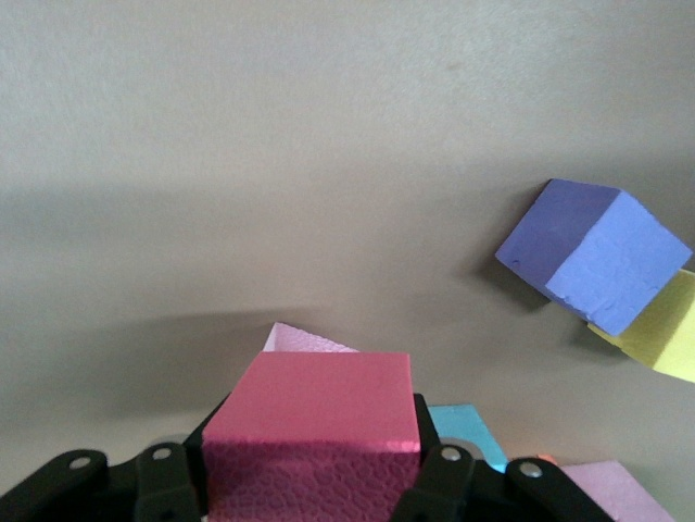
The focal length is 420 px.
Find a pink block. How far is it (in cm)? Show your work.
Pixel: (312, 439)
Edge pixels: (203, 437), (418, 437)
Size in the image = 418 − 203 = 215 px
True size ≈ 5.9 cm
Depth = focal length × true size / size in the image = 420 × 5.9 / 215 = 11.5 cm
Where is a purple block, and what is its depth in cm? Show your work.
Pixel: (588, 245)
Edge pixels: (534, 204), (654, 295)
Size in the image = √((654 − 534)² + (295 − 204)²) = 151 px
True size ≈ 8.0 cm
Depth = focal length × true size / size in the image = 420 × 8.0 / 151 = 22.3 cm
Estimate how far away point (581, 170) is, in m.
0.259
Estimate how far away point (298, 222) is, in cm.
24.7
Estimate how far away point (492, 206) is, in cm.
25.9
